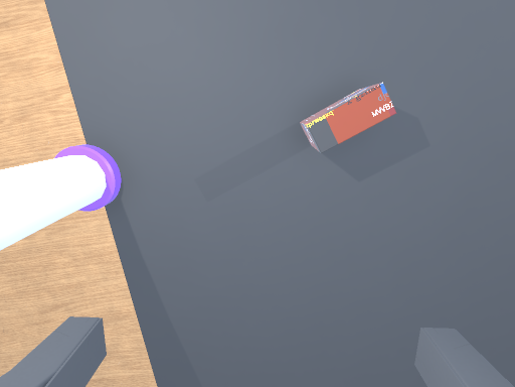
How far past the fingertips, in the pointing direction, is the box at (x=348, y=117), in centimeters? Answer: 24.6 cm in the pointing direction.
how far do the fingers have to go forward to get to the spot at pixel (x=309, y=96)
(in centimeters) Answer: Still 33.9 cm.
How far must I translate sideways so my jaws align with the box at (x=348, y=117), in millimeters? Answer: It's 85 mm right.
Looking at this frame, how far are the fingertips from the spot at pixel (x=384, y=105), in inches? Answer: The fingertips are 11.1 in from the spot at pixel (x=384, y=105).
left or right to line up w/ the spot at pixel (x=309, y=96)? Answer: Right, judging by the image.
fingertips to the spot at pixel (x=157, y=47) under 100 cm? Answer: yes
